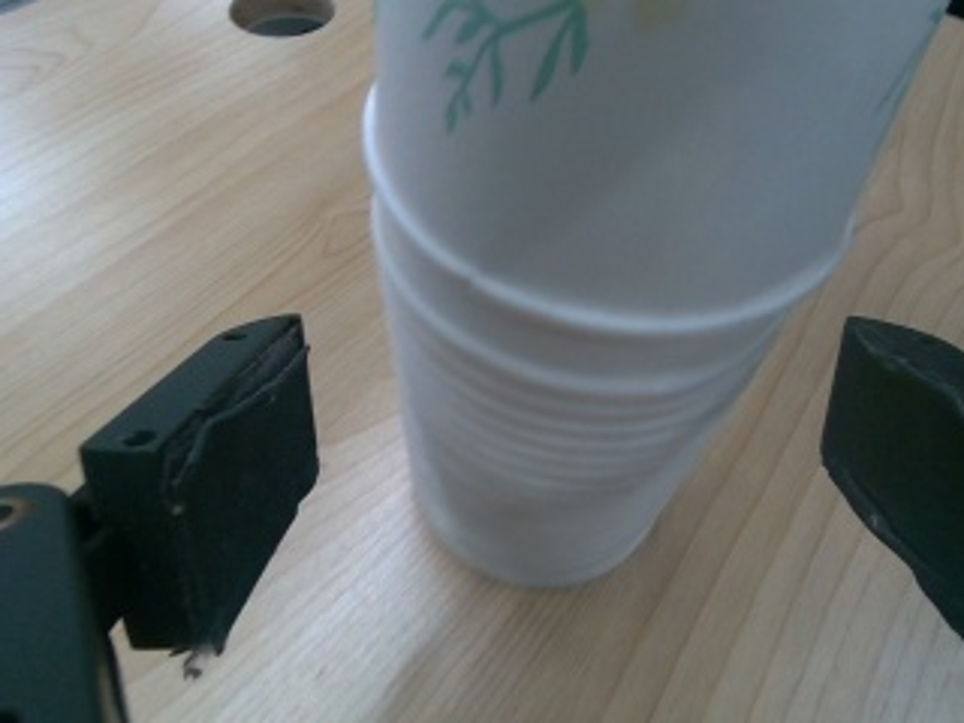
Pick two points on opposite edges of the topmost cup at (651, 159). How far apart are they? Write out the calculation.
Physical size: about 6.5 cm
Endpoints: (372, 159), (872, 159)
Size in pixels = 872 - 372 = 500 px
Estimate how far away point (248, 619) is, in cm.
16.1
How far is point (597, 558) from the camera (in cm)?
16.2
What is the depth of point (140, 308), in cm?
21.0
